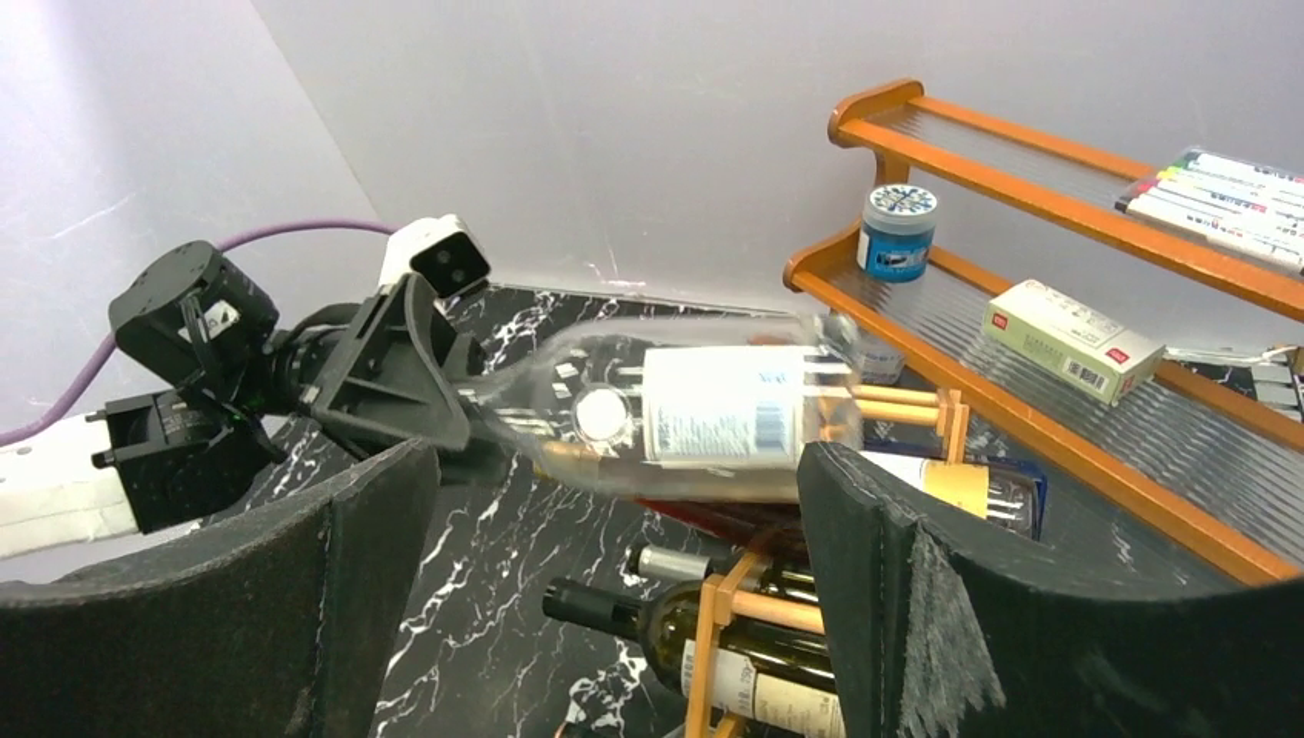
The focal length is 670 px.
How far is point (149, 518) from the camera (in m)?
0.38
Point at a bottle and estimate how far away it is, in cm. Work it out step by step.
Position in the image: (658, 408)
Edge pixels: (658, 318), (661, 498)
Size in pixels = √((661 − 658)² + (498 − 318)²) = 180 px
True size ≈ 8.4 cm
Depth = focal length × true size / size in pixels = 670 × 8.4 / 180 = 31.3 cm
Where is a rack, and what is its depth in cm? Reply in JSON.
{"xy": [1187, 454], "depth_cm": 46.0}
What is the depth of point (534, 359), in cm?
33.2
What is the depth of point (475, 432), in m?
0.35
